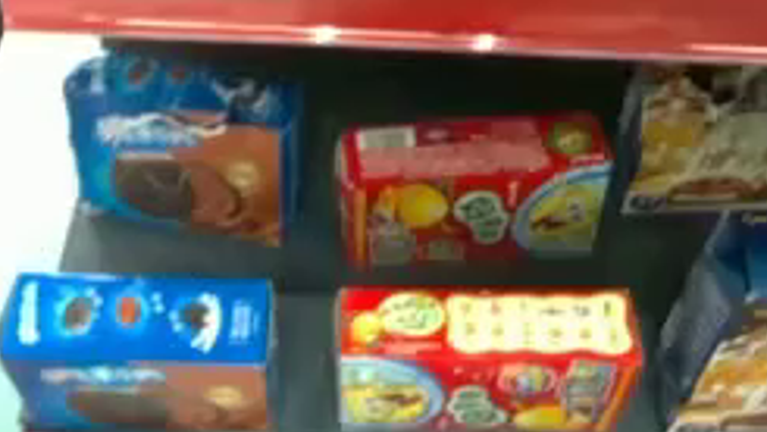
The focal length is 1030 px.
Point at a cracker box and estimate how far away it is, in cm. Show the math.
Pixel: (458, 358)
Opposite edges: (341, 358), (639, 363)
Apparent size = sqrt((639 - 341)^2 + (363 - 358)^2) = 298 px
True size ≈ 14.6 cm
Distance from the camera = focal length * true size / apparent size = 1030 * 14.6 / 298 = 50.5 cm
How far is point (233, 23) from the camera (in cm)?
25.4
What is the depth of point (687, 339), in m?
0.52
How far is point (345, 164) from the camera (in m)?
0.57
